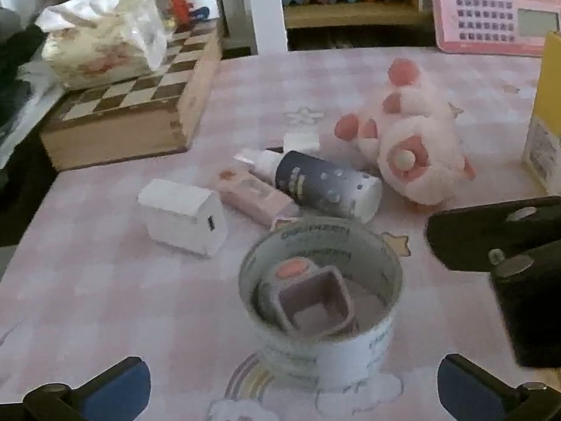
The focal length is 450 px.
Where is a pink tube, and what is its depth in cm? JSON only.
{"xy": [256, 195], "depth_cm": 31.5}
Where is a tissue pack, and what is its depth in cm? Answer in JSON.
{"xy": [103, 39], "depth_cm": 37.6}
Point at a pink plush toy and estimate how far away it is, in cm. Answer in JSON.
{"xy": [409, 150], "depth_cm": 27.9}
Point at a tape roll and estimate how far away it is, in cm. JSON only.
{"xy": [322, 312], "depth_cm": 21.6}
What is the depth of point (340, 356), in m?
0.201
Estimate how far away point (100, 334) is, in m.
0.260
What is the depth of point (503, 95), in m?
0.438
